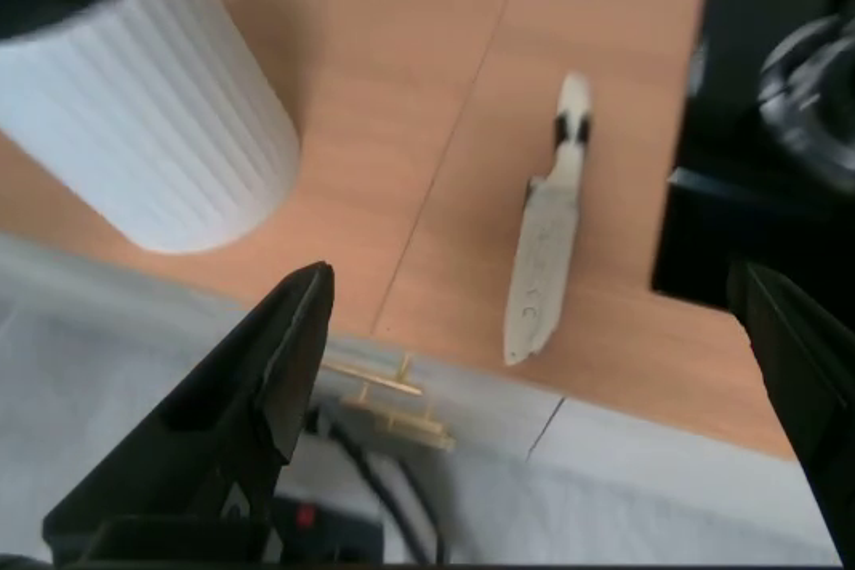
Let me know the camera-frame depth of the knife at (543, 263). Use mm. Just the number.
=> 380
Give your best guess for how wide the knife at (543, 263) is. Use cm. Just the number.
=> 4.1
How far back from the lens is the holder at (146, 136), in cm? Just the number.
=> 30.9
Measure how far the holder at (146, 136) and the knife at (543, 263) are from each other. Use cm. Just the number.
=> 26.2
